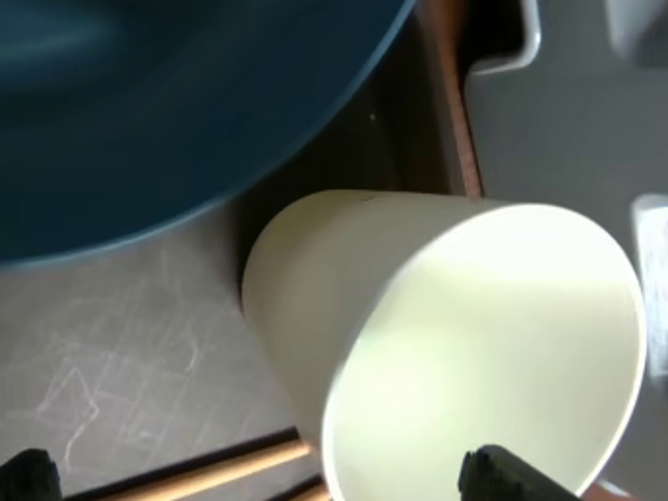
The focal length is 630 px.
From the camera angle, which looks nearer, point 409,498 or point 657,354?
point 409,498

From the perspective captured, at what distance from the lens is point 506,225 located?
128 millimetres

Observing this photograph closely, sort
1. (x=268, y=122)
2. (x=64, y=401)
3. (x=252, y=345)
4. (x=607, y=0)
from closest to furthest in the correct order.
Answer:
1. (x=268, y=122)
2. (x=607, y=0)
3. (x=64, y=401)
4. (x=252, y=345)

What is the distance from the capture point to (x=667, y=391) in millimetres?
187

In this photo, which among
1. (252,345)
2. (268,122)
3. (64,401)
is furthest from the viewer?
(252,345)

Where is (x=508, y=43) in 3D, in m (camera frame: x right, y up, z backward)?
(0.049, 0.059, -0.187)

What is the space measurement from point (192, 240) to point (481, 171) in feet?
0.312

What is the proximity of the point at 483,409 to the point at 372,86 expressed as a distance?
0.096m

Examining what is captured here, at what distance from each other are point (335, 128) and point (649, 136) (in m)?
0.080

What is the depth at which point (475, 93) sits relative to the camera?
19.8cm

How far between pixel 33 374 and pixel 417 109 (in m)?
0.138

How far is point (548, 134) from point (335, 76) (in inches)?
3.14

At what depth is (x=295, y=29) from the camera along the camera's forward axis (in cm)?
14.3

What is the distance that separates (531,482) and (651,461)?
0.146 meters

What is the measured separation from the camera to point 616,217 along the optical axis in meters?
0.175

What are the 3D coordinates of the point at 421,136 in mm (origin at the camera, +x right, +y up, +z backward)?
(26, 35, -199)

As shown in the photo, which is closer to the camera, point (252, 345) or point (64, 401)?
point (64, 401)

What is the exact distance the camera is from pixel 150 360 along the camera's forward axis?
0.183 m

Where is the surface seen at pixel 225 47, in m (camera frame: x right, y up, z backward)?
(-0.026, 0.049, -0.150)

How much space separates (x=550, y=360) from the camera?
5.89 inches

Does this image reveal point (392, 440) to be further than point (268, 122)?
Yes

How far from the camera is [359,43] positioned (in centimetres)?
13.0

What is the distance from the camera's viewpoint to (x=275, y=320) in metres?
0.143
